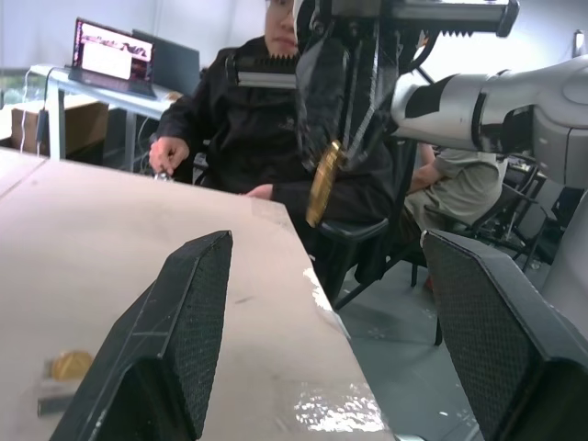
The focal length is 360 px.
For this image, determine the depth of the surface at <478, 87>.
(A) 26.7 centimeters
(B) 59.0 centimeters
(C) 39.7 centimeters
(D) 18.0 centimeters
(A)
Find the real distance, not the image one, between the surface at <93, 62> and the surface at <478, 87>.
(A) 75.6 centimeters
(B) 311.7 centimeters
(C) 37.2 centimeters
(D) 153.5 centimeters
(D)
Estimate depth: the surface at <137, 319>.
(A) 6.4 centimeters
(B) 3.3 centimeters
(C) 0.9 centimeters
(D) 1.7 centimeters
(A)
